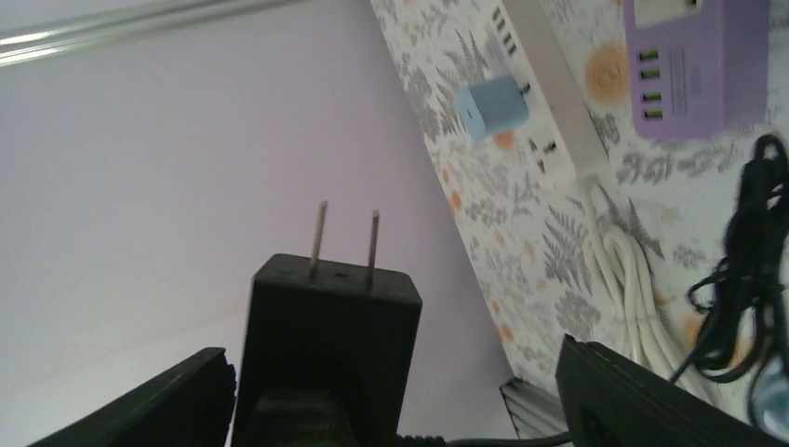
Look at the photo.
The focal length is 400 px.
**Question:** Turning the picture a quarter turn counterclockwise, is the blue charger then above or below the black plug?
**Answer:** above

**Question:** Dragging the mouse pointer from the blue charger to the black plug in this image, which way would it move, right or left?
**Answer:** left

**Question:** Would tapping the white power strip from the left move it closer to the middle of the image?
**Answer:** no

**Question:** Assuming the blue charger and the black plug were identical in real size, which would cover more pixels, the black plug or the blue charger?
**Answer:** the black plug

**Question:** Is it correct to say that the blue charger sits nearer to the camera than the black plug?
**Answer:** no

